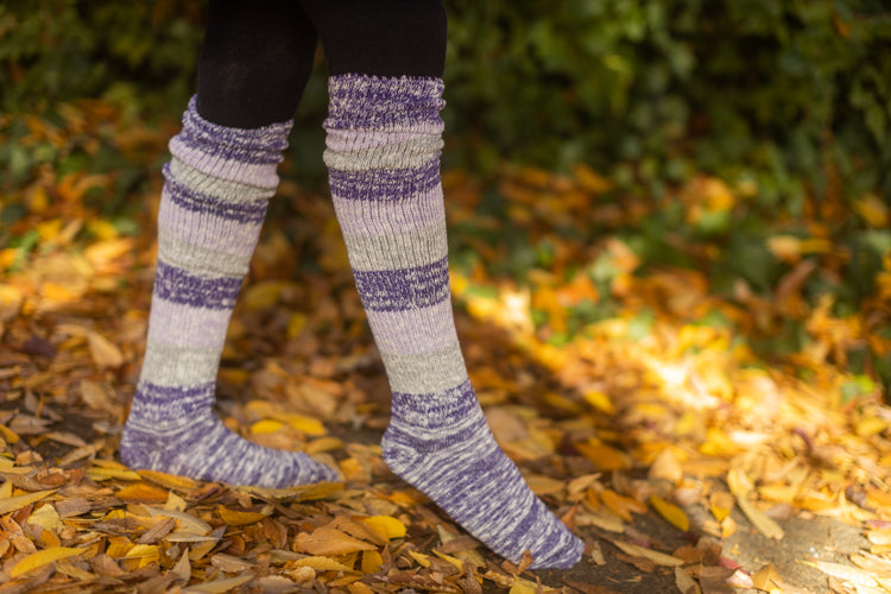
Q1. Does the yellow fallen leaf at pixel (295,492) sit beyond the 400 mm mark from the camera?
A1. Yes.

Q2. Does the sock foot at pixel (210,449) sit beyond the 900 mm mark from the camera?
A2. Yes.

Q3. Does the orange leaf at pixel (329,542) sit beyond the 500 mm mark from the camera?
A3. Yes.

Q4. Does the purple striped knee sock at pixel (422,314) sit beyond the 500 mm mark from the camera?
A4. Yes.

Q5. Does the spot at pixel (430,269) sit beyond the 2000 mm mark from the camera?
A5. No.

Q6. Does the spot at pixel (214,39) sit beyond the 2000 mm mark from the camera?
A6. No.

